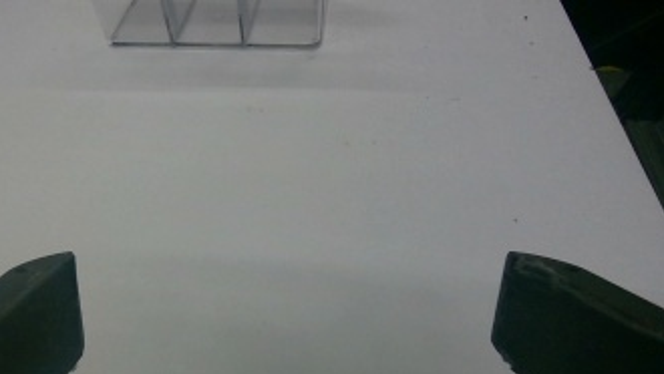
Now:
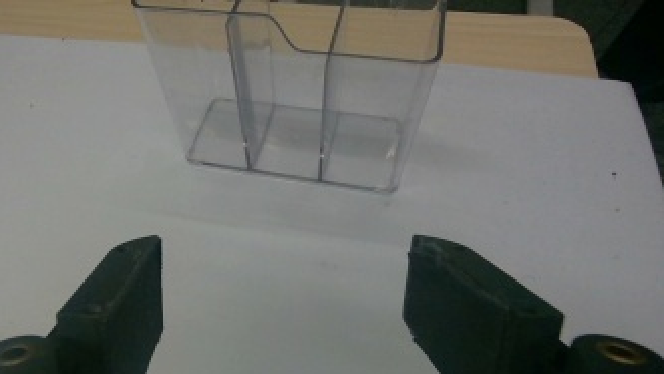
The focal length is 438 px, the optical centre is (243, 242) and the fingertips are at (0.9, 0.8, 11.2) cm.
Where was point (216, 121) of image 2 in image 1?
out of view
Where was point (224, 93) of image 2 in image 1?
out of view
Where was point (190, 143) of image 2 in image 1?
[113, 29]
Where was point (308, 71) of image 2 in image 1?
out of view
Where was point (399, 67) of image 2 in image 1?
out of view
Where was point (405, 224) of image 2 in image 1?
[331, 71]
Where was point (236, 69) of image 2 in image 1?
out of view
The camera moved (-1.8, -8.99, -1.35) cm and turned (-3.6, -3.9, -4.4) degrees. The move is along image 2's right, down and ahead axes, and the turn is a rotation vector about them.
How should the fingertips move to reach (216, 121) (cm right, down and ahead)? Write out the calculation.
Same point in image 1: out of view, so can't triangulate
Estimated depth ~ 23.0 cm
Right of the camera = (x - centre x) * depth / focal length = (216 - 243) * 23.0 / 438 = -1.4 cm
Down from the camera = (y - centre y) * depth / focal length = (121 - 242) * 23.0 / 438 = -6.4 cm
From the fingertips = (right, down, depth) - fingertips = (-1.4, -6.4, 23.0) - (0.9, 0.8, 11.2) = (-2.3, -7.2, 11.8) cm
Would the fingertips close on that exact spot? no
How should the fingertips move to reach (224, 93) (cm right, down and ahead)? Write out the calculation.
Same point in image 1: out of view, so can't triangulate
Estimated depth ~ 20.8 cm
Right of the camera = (x - centre x) * depth / focal length = (224 - 243) * 20.8 / 438 = -0.9 cm
Down from the camera = (y - centre y) * depth / focal length = (93 - 242) * 20.8 / 438 = -7.1 cm
From the fingertips = (right, down, depth) - fingertips = (-0.9, -7.1, 20.8) - (0.9, 0.8, 11.2) = (-1.8, -7.9, 9.6) cm
Would the fingertips close on that exact spot? no
